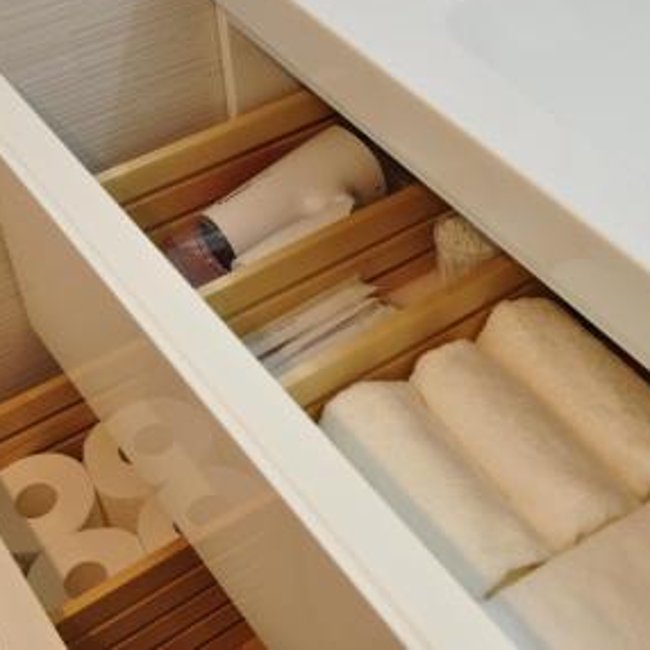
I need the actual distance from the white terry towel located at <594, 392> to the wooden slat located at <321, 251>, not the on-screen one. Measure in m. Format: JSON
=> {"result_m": 0.28}
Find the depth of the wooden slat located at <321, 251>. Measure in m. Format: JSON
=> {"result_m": 1.46}
